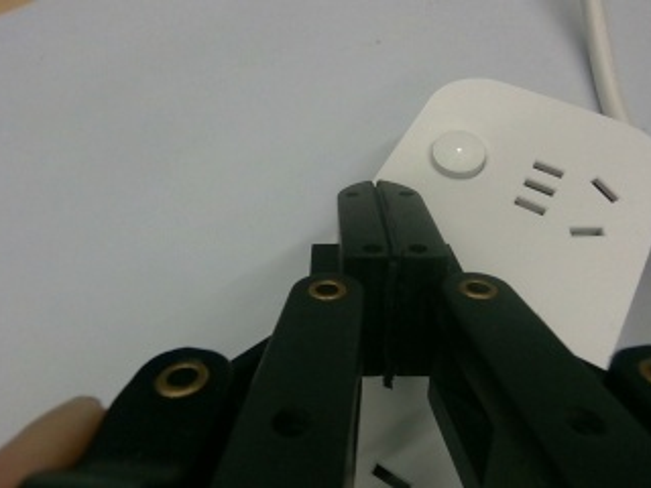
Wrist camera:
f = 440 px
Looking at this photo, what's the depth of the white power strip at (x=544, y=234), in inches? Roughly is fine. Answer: approx. 4 in
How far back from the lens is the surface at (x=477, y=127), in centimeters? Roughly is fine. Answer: approx. 13 cm
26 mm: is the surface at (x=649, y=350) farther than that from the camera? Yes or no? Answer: yes
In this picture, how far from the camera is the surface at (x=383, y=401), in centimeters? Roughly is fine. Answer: approx. 8 cm
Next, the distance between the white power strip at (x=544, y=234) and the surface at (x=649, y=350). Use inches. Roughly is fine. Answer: approx. 2 in
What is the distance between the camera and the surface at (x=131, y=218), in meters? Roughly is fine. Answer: approx. 0.16 m
